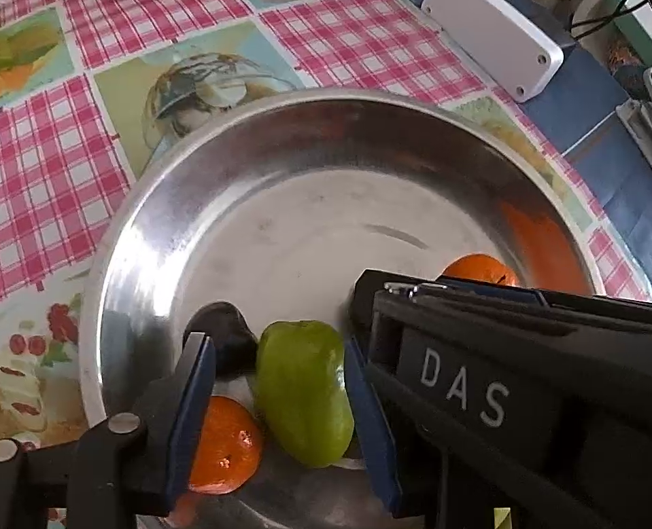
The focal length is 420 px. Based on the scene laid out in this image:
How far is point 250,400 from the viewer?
0.537 feet

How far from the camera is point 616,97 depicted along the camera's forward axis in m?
0.318

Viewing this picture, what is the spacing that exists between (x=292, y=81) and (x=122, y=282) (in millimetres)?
159

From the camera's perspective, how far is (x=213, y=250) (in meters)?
0.183

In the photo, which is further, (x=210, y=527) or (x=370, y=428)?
(x=210, y=527)

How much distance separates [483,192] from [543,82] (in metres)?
0.127

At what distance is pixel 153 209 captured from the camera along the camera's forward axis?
0.158 metres

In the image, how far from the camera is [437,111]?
0.200 m

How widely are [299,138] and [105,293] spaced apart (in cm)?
11.7

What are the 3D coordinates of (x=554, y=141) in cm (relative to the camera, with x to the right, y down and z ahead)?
(16.8, -8.4, 26.1)

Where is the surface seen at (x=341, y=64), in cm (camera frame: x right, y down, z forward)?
(1.3, -12.8, 24.7)

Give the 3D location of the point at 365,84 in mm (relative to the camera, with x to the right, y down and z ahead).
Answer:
(27, -112, 245)

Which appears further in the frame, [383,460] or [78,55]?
[78,55]

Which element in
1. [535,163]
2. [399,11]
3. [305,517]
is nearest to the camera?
[305,517]

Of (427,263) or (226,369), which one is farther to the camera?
(427,263)

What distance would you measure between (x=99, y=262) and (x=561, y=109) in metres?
0.332

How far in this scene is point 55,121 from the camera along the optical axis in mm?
194

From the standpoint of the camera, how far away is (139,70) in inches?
8.53

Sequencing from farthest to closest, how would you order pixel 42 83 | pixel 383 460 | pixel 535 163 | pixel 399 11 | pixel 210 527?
pixel 399 11 → pixel 535 163 → pixel 42 83 → pixel 210 527 → pixel 383 460

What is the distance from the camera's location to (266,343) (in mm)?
149

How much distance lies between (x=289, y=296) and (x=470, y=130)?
124 millimetres

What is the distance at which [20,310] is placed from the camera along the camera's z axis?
0.155 meters

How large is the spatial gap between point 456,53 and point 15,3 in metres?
0.377
